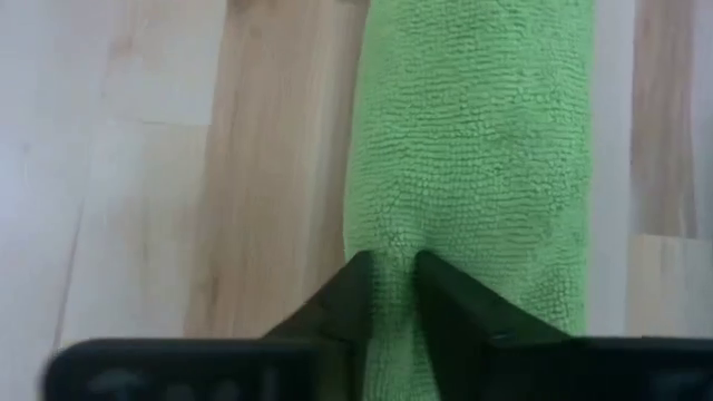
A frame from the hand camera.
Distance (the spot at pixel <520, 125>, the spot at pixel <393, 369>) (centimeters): 8
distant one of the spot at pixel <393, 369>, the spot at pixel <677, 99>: spot at pixel <677, 99>
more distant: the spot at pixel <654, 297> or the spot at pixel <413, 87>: spot at pixel <654, 297>
